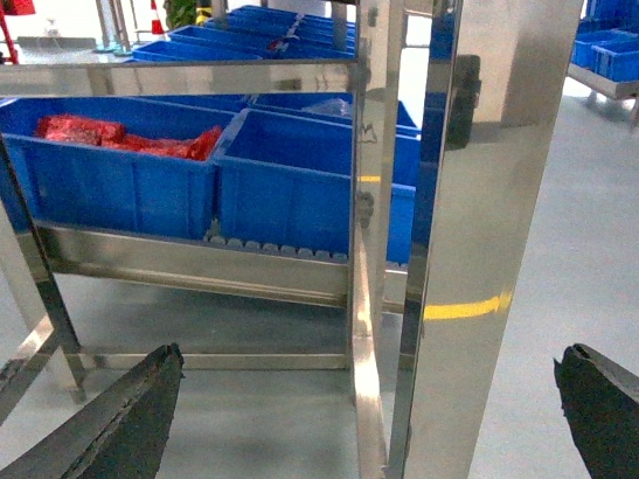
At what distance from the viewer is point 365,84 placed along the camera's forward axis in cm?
63.6

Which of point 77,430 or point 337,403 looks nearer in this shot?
point 77,430

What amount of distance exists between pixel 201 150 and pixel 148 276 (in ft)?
1.026

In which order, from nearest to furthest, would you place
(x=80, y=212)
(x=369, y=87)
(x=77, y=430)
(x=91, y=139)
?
(x=77, y=430) → (x=369, y=87) → (x=80, y=212) → (x=91, y=139)

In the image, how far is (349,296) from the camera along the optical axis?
83.9 centimetres

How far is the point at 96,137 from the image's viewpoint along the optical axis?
3.445 feet

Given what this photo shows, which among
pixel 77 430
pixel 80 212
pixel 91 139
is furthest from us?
pixel 91 139

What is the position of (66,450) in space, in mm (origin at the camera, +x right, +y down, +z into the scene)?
(-38, 32, 70)

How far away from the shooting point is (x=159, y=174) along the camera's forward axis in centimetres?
86.2

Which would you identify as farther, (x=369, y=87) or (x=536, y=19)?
(x=369, y=87)

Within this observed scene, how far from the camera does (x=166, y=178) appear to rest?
2.841 feet

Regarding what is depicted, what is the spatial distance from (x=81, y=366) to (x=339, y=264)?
0.556m

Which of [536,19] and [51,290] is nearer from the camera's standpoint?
[536,19]

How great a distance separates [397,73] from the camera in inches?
25.18

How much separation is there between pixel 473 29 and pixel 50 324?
89.7 cm

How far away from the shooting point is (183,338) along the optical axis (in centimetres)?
110.9

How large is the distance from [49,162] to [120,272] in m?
0.239

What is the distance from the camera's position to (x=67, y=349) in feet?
2.893

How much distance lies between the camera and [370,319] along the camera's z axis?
2.668 ft

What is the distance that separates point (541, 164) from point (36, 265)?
85.2 centimetres

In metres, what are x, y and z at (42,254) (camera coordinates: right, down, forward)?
(-0.489, 0.026, 0.828)

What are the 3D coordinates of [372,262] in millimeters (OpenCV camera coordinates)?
(86, 38, 771)

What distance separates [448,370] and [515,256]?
62mm
